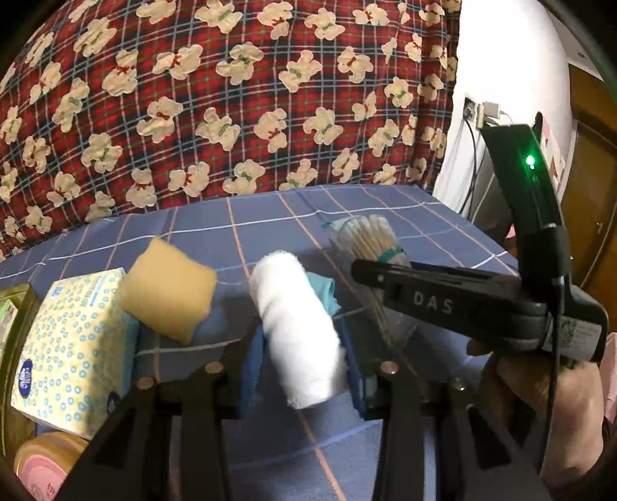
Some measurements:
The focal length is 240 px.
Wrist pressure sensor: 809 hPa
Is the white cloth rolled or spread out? Rolled up
Looking at this photo, is the teal cloth at column 322, row 289 or the rolled white cloth at column 301, row 332 farther from where the picture was taken? I think the teal cloth.
What's the distance to the blue checked bed cover at column 405, row 216 from the camera position, in inches? The blue checked bed cover at column 405, row 216 sits about 14.5 inches away.
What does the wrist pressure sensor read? The wrist pressure sensor reads 809 hPa.
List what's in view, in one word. Sponge, cloth, box, swabs, curtain, bedcover, gripper, hand, door
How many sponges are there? There is one sponge.
